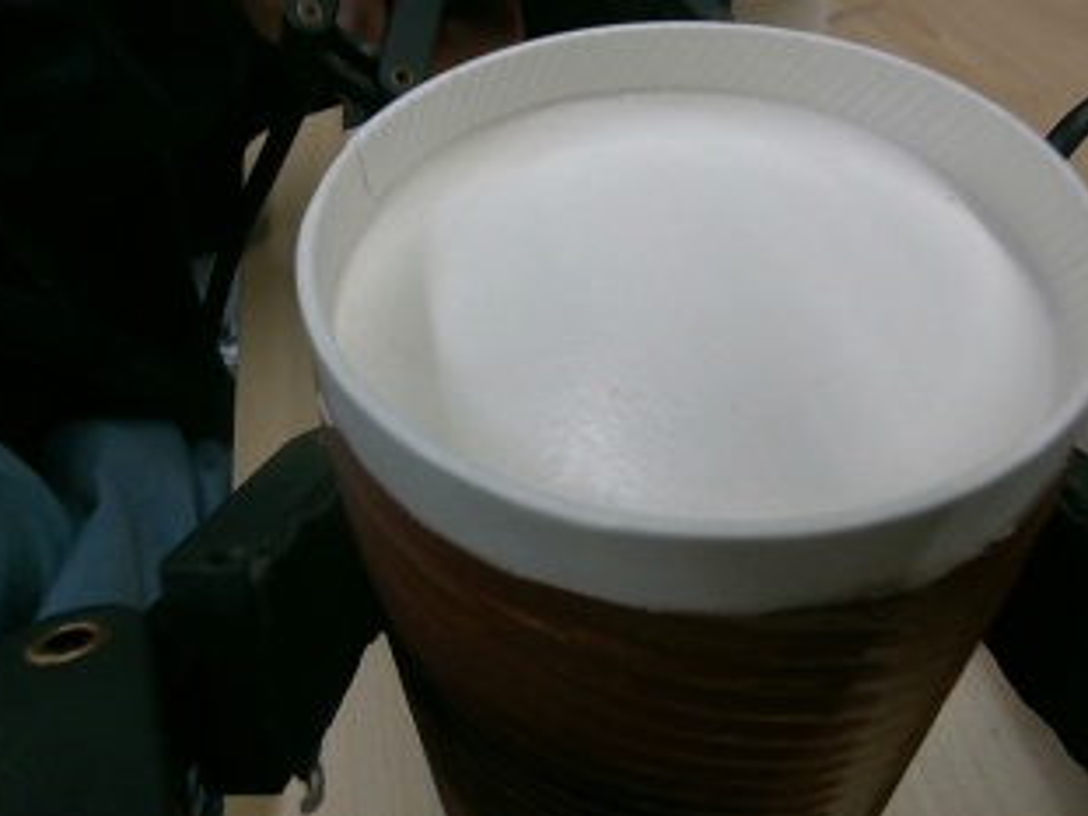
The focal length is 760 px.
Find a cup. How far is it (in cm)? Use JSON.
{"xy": [711, 285], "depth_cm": 7.5}
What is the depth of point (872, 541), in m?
0.050
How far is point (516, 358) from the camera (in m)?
0.070
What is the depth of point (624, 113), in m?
0.092
